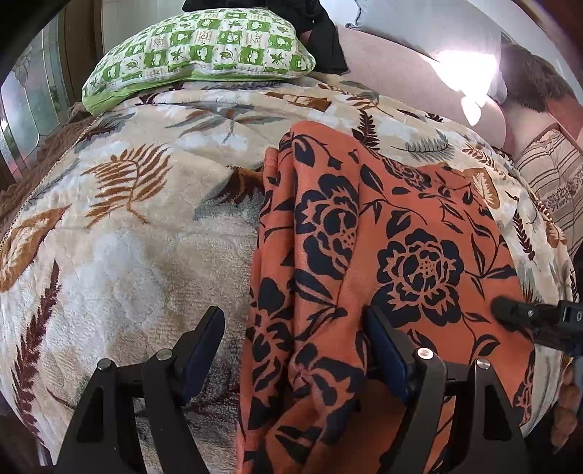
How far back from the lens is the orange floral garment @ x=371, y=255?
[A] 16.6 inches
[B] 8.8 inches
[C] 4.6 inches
[C] 4.6 inches
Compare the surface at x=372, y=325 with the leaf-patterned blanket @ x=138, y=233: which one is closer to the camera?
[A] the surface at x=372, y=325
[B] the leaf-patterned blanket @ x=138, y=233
[A] the surface at x=372, y=325
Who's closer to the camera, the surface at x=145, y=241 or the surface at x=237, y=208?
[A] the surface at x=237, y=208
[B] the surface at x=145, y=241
[B] the surface at x=145, y=241
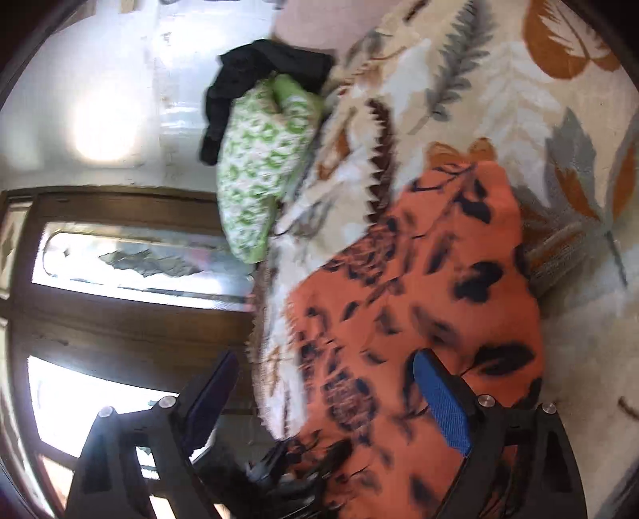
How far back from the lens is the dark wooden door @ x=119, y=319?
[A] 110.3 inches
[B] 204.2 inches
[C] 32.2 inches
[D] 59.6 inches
[C] 32.2 inches
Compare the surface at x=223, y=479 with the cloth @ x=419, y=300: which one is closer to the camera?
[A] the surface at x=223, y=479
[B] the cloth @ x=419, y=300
[B] the cloth @ x=419, y=300
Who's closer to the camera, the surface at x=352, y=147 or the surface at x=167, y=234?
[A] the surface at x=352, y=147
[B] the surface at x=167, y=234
[A] the surface at x=352, y=147
